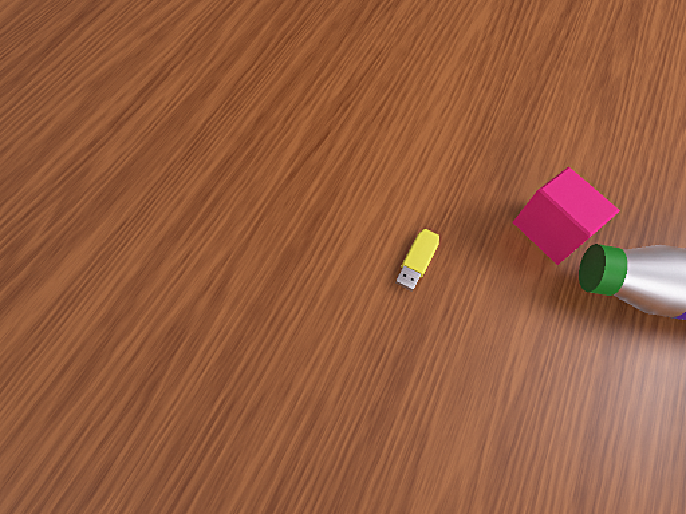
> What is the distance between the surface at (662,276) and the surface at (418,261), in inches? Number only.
5.4
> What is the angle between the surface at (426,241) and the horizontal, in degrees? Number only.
2
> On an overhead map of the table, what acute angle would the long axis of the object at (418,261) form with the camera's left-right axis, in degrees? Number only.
62
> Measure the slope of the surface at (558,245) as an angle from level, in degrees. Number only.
90
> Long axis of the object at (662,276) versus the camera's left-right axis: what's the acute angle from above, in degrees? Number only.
9
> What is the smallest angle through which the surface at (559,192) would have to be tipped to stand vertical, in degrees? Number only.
90
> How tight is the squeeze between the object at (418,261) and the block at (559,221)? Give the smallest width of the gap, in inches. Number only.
2.2
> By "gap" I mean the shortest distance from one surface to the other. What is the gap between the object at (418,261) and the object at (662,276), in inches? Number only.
3.6
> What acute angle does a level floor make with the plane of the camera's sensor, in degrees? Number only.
27
